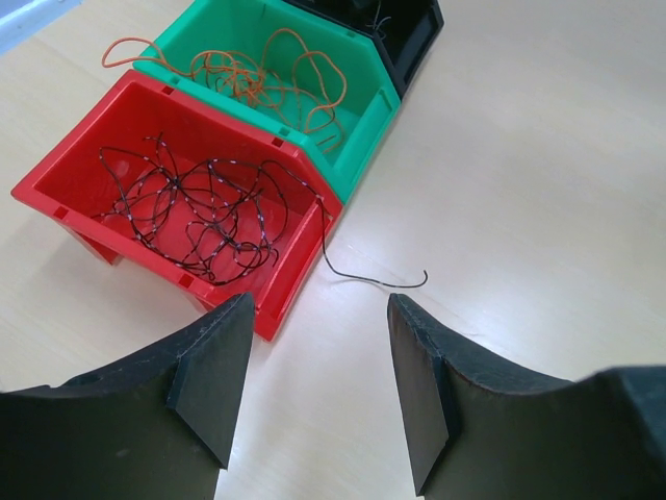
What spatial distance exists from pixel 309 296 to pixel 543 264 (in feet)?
0.685

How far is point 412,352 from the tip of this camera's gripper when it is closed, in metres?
0.051

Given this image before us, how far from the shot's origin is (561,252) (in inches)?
14.31

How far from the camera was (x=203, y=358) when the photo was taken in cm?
9.5

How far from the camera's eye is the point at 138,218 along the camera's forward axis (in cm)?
32.8

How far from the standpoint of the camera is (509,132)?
0.407m

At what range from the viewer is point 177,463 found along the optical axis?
0.079 m

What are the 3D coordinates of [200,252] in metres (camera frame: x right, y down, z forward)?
(-0.108, -0.003, 0.323)

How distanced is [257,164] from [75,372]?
0.645ft

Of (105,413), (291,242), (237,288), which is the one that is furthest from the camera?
(237,288)

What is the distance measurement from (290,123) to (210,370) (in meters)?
0.315

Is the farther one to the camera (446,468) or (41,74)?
(41,74)

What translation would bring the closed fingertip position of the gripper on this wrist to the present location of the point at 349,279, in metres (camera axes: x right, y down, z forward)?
(0.017, 0.003, 0.182)

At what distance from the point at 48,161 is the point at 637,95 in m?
0.563

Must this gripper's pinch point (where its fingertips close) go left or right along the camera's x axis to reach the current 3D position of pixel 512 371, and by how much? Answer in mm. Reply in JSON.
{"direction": "right", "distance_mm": 40}

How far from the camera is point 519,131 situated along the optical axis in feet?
1.340

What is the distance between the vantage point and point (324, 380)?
0.301 m

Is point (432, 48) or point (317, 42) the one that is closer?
point (317, 42)

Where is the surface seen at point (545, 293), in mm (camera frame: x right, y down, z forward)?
(180, 32, 348)

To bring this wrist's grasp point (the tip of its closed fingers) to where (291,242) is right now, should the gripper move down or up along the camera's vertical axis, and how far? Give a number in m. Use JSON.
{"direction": "up", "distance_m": 0.026}

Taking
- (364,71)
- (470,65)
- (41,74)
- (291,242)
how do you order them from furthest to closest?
(470,65), (41,74), (364,71), (291,242)

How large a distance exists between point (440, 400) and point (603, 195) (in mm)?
404

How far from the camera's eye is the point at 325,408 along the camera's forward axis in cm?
29.4

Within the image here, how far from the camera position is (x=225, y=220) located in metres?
0.336

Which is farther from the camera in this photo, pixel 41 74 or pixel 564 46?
pixel 564 46

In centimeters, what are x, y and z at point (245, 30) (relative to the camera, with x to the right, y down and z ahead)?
(-8.0, -19.8, 35.6)

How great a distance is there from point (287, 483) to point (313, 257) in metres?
0.157
